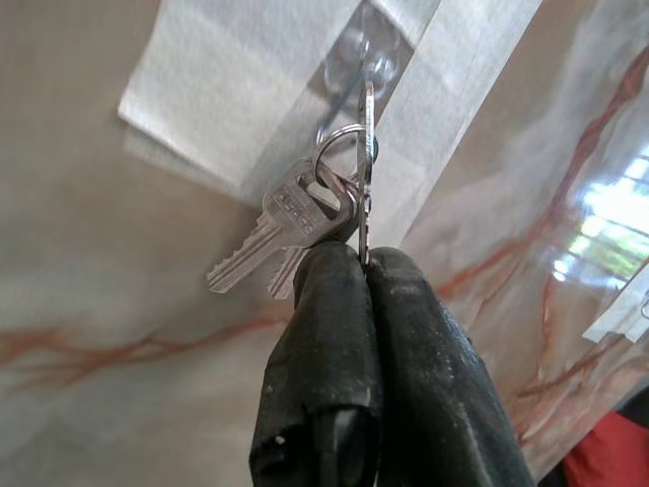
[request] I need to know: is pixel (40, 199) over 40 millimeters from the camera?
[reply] yes
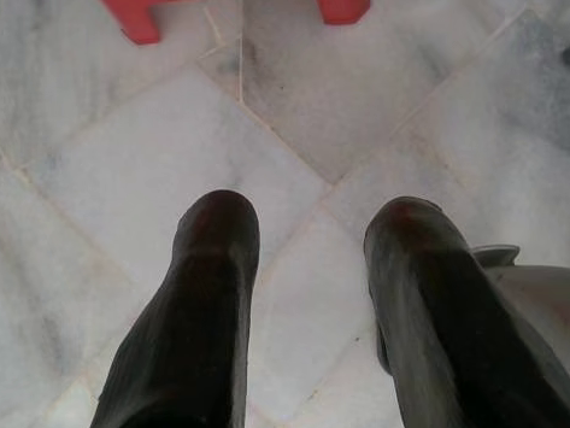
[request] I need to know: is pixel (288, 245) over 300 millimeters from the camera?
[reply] yes
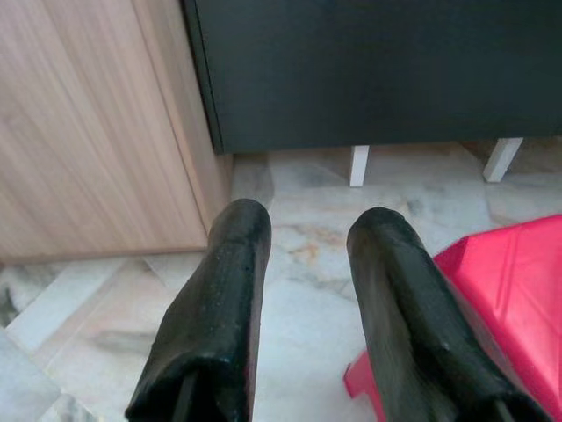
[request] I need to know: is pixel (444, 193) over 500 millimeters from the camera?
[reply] yes
